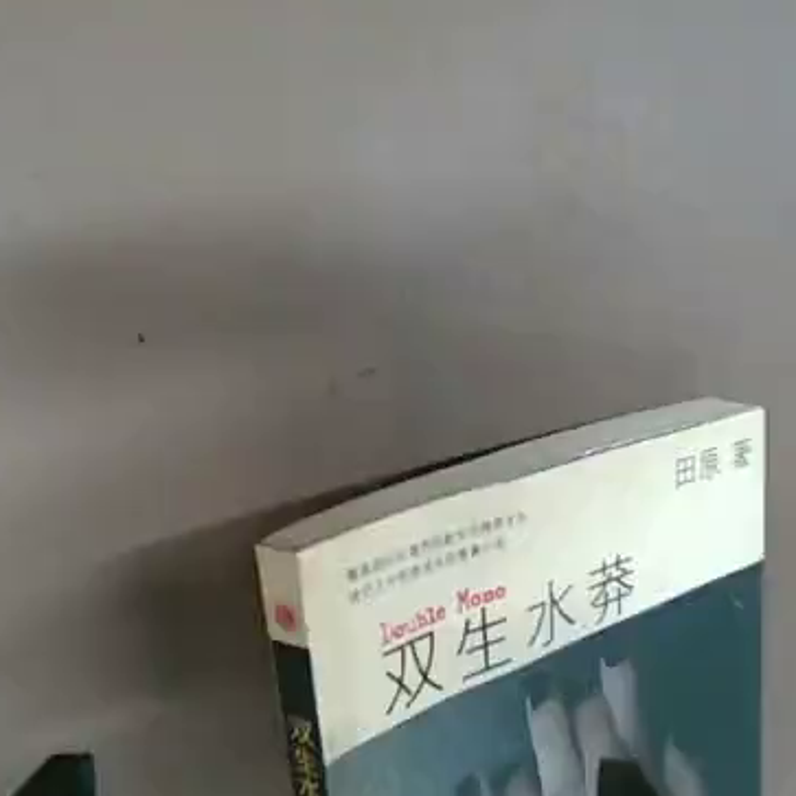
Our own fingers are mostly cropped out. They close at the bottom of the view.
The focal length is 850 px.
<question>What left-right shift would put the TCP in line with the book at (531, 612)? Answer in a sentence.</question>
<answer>The side-to-side move that centers the gripper on the book at (531, 612) is 42 mm to the right.</answer>
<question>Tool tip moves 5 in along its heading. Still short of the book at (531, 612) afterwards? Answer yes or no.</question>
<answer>No.</answer>
